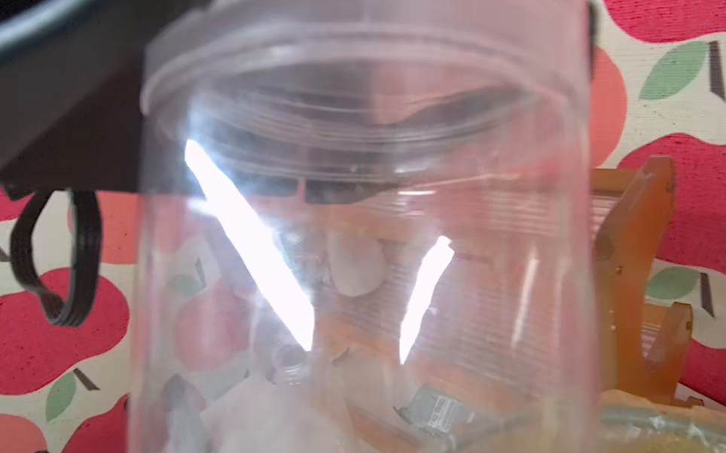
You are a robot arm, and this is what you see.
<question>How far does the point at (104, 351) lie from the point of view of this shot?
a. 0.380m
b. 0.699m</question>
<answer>b.</answer>
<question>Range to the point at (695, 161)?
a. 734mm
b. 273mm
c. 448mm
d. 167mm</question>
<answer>c.</answer>
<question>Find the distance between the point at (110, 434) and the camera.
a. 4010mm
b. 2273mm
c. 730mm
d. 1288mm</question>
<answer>c.</answer>
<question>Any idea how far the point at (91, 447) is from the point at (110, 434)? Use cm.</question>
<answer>2.8cm.</answer>
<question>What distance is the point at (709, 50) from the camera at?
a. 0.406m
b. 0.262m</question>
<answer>a.</answer>
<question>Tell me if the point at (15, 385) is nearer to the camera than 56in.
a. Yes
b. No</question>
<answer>a.</answer>
